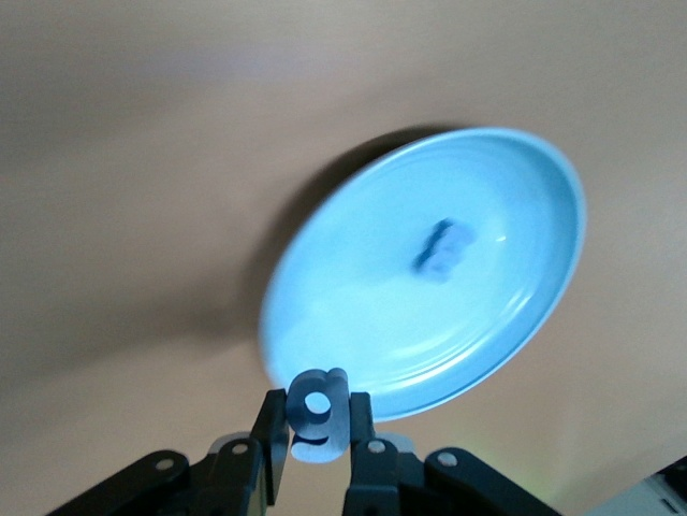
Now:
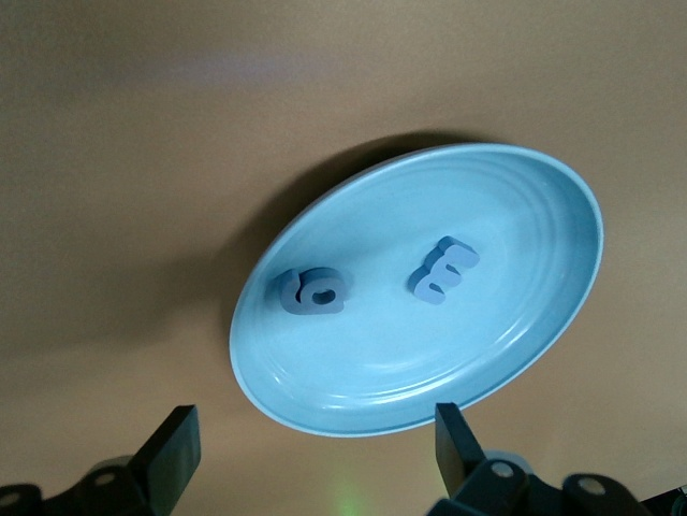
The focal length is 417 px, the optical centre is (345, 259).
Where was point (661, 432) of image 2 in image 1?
[671, 390]
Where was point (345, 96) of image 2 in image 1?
[340, 104]
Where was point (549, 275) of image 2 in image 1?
[540, 245]
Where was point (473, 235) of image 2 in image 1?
[467, 216]
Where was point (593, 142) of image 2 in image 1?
[560, 119]
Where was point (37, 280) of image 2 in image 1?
[83, 303]
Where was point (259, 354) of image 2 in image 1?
[288, 349]
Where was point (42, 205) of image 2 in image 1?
[86, 233]
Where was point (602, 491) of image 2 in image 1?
on the gripper
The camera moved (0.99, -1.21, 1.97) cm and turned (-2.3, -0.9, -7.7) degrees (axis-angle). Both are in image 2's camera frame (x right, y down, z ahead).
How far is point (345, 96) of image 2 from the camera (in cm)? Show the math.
Same point in image 1: (340, 104)
Lens distortion: small
Corrected for the turn = (340, 104) rotated by (2.3, 0.9, 7.7) degrees = (369, 86)
Shift in x = 369 − 345 = 24 px
Pixels from centre = 369 − 345 = 24 px
Depth = (focal length × move right − pixels from centre × move ahead) ÷ shift = (417 × 0.99 − 24 × 1.97) ÷ 24 = (412.83 − 47.28) ÷ 24 = 365.55 ÷ 24 = 15.2 cm
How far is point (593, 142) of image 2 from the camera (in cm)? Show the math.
Same point in image 1: (560, 119)
Lens distortion: small
Corrected for the turn = (560, 119) rotated by (2.3, 0.9, 7.7) degrees = (590, 130)
Shift in y = 130 − 142 = -12 px
Pixels from centre = 130 − 259 = -129 px
Depth = (focal length × move down − pixels from centre × move ahead) ÷ shift = (417 × (-1.21) − (-129) × 1.97) ÷ (-12) = (-504.57 − (-254.13)) ÷ (-12) = -250.44 ÷ (-12) = 20.9 cm
